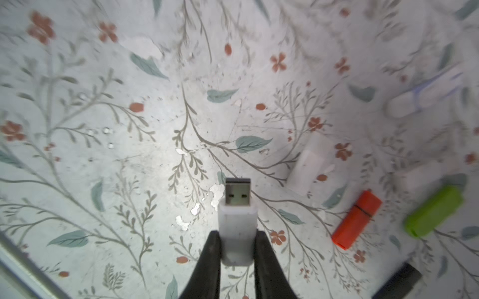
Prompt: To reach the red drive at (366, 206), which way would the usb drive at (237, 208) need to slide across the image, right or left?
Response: right

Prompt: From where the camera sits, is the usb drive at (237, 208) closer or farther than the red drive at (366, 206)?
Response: closer

